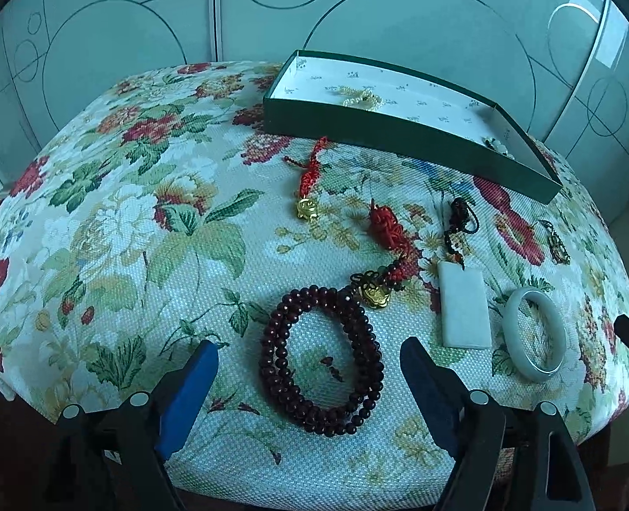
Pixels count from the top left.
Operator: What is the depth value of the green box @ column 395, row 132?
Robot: Roughly 8.1 inches.
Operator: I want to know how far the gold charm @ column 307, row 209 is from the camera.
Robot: Roughly 6.5 inches.
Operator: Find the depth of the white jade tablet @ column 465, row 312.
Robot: Roughly 5.5 inches.
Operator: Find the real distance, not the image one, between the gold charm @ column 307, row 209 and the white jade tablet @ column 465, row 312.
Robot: Roughly 4.5 inches.
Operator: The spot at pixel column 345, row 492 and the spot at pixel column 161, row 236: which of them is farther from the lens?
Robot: The spot at pixel column 161, row 236.
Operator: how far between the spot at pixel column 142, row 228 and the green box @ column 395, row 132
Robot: Roughly 8.2 inches.
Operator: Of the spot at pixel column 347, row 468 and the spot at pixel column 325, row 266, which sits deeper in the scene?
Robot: The spot at pixel column 325, row 266.
